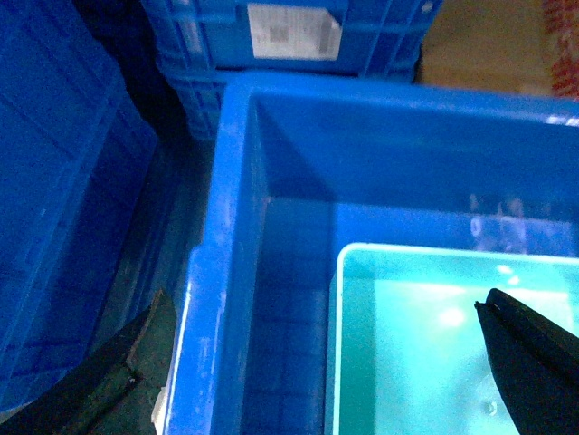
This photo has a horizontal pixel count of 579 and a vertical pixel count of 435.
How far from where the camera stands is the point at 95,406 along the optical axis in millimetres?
65

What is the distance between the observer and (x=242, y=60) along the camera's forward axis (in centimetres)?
40.9

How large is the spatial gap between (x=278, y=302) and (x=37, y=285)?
0.235m

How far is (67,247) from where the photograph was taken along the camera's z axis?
388 mm

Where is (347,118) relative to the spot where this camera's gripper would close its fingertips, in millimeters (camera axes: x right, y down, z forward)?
(24, -93, 138)

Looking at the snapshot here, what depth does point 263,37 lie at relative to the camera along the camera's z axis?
0.373 meters

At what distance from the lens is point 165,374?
9.2 cm

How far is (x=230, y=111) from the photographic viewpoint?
217 mm

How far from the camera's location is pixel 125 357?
7.3 centimetres

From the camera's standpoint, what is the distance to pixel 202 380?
159mm

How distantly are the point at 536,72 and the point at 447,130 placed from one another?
0.303m

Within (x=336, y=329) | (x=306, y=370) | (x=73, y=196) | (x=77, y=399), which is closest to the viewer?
(x=77, y=399)

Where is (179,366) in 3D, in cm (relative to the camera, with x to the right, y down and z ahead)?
(-5.2, 6.2, 16.2)

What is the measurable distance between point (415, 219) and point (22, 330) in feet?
1.287

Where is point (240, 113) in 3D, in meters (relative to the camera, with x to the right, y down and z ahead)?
(-0.034, -0.066, 0.216)

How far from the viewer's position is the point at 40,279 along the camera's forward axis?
35.7 cm

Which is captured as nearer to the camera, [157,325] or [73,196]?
[157,325]

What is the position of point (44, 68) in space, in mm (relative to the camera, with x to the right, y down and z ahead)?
(-236, -148, 341)

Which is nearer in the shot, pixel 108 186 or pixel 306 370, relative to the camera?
pixel 306 370

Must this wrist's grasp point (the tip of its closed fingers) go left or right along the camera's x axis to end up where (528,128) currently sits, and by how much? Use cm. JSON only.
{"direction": "right", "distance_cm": 14.1}

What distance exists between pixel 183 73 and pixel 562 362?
0.450m

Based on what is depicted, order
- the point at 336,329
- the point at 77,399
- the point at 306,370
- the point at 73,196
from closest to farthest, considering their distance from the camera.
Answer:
the point at 77,399 < the point at 336,329 < the point at 306,370 < the point at 73,196

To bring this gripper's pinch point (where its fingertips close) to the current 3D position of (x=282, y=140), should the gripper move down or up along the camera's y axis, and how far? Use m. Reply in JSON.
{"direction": "up", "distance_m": 0.084}

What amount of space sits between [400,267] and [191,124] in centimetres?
37.8

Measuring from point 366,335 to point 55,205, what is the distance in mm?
337

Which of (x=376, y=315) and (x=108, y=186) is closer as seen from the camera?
(x=376, y=315)

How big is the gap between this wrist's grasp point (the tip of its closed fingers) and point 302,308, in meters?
0.247
